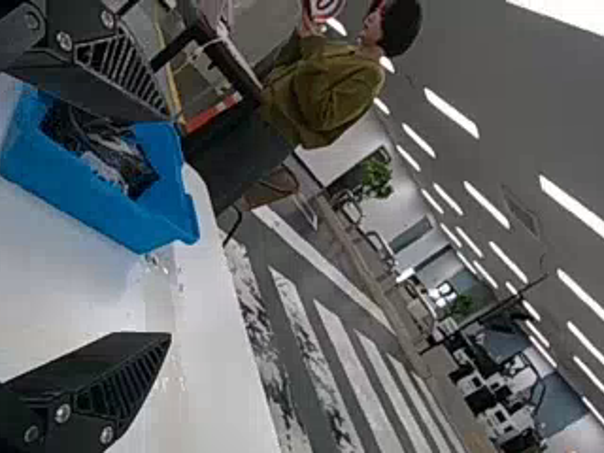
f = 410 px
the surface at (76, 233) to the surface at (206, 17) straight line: 1.14 m
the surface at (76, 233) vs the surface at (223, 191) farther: the surface at (223, 191)
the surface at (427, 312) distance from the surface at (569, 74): 3.97 m
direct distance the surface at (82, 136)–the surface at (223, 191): 1.14 m
